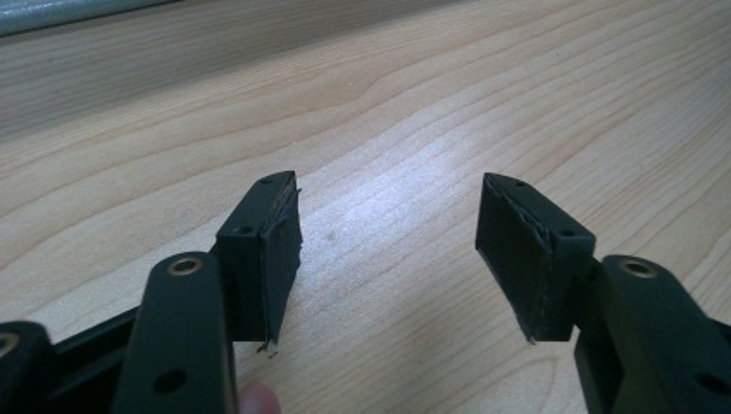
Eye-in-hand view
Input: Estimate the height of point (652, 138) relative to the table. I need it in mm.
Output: It's 0 mm up.
